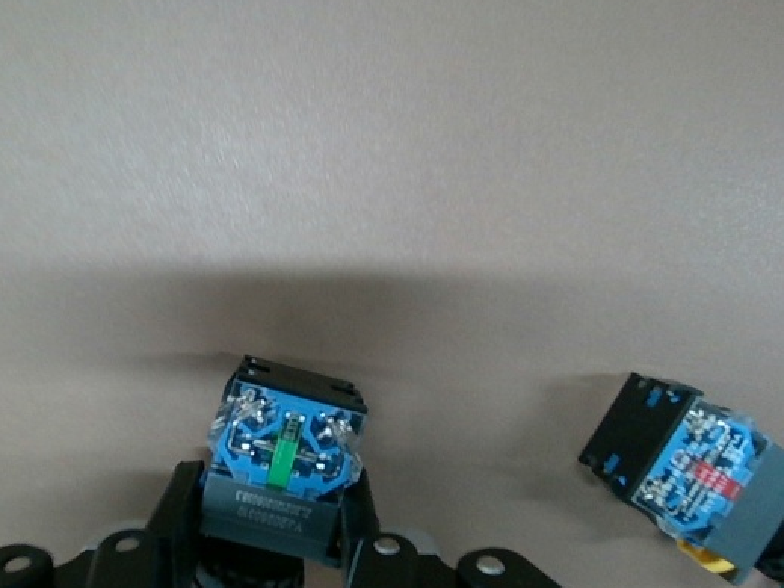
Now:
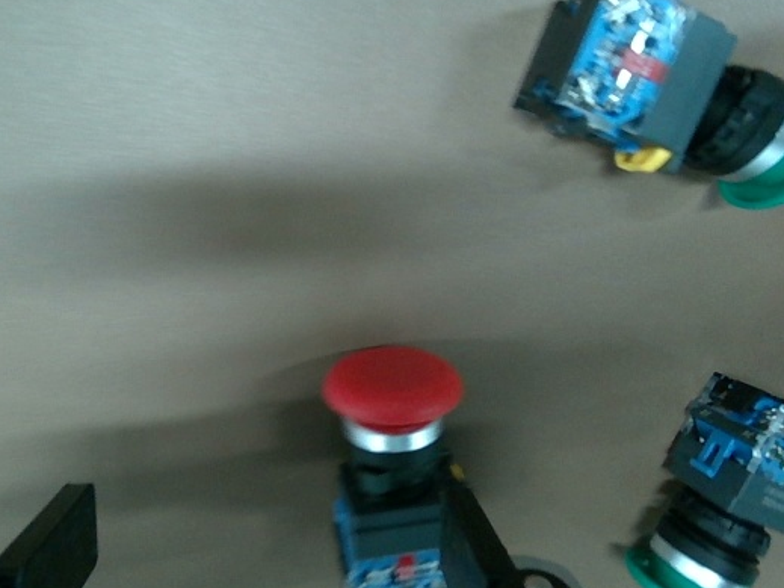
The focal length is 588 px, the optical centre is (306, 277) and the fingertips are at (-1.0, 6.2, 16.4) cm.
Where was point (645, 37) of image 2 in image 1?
[720, 456]
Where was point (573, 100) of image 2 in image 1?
[645, 501]
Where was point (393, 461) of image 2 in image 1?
out of view
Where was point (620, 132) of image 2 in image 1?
[686, 537]
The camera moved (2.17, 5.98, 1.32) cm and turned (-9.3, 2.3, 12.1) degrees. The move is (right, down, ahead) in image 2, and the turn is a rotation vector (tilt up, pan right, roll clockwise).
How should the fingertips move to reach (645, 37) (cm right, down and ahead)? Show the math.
In image 1: (720, 456)
Lens distortion: small
With the camera's turn undone = (720, 456) rotated by (9.3, -2.3, -12.1) degrees = (694, 270)
Shift in y = 270 - 37 = 233 px
Pixels from centre = 270 - 277 = -7 px
Depth = (focal length * move down - pixels from centre * move ahead) / shift = (588 * 5.98 - (-7) * 1.32) / 233 = (3516.24 - (-9.24)) / 233 = 3525.48 / 233 = 15.1 cm
Right of the camera ≈ 8.8 cm
Down from the camera ≈ -6.3 cm
Offset = (right, down, depth) - fingertips = (8.8, -6.3, 15.1) - (-1.0, 6.2, 16.4) = (9.8, -12.5, -1.3) cm
Between the fingers? no
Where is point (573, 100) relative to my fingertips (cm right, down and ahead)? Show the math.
In image 1: (645, 501)
Lens distortion: small
With the camera's turn undone = (645, 501) rotated by (9.3, -2.3, -12.1) degrees = (630, 326)
Shift in y = 326 - 100 = 226 px
Pixels from centre = 326 - 277 = 49 px
Depth = (focal length * move down - pixels from centre * move ahead) / shift = (588 * 5.98 - 49 * 1.32) / 226 = (3516.24 - 64.68) / 226 = 3451.56 / 226 = 15.3 cm
Right of the camera = (x - centre x) * depth / focal length = (573 - 306) * 15.3 / 588 = 6.9 cm
Down from the camera = (y - centre y) * depth / focal length = (100 - 277) * 15.3 / 588 = -4.6 cm
Offset = (right, down, depth) - fingertips = (6.9, -4.6, 15.3) - (-1.0, 6.2, 16.4) = (7.9, -10.8, -1.1) cm
Between the fingers? no
